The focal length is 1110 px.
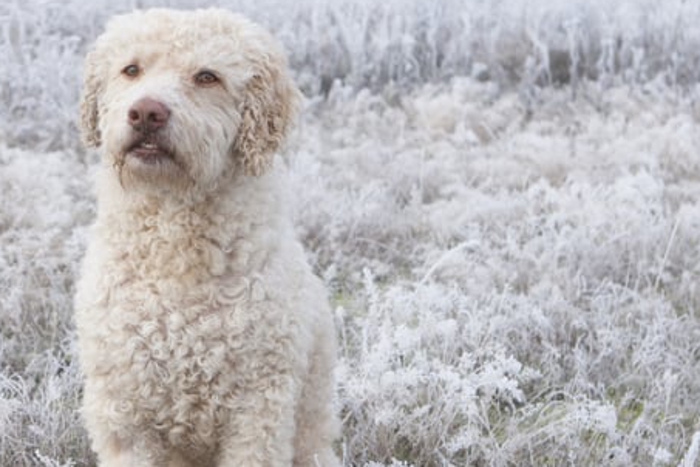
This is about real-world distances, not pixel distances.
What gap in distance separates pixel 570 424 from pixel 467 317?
726mm

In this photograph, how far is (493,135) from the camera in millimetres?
7646

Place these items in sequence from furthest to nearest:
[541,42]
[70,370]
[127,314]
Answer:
[541,42]
[70,370]
[127,314]

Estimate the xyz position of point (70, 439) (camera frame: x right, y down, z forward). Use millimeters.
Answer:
(-907, 672, 3593)

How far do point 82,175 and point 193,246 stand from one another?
3637 millimetres

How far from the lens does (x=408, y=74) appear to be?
29.7ft

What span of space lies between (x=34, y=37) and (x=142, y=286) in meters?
6.53

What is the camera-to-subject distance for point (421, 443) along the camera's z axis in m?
3.80

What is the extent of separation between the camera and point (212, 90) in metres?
2.73

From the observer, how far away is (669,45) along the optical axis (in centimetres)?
1003

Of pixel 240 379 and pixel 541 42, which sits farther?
pixel 541 42

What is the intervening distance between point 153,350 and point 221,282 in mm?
238

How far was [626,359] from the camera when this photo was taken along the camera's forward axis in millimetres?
4654

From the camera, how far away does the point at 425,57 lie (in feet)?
30.3

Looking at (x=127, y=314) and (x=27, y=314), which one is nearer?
(x=127, y=314)

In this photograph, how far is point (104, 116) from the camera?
277 centimetres

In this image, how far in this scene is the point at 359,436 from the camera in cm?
378

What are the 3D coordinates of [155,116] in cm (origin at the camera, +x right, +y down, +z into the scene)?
(-46, -27, 257)

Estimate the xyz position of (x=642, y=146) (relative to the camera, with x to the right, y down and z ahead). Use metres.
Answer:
(1.82, -0.56, 7.30)

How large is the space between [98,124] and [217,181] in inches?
16.3

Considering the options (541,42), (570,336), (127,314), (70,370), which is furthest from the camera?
(541,42)

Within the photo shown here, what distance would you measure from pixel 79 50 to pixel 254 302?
247 inches

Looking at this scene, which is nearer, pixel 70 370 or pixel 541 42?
pixel 70 370
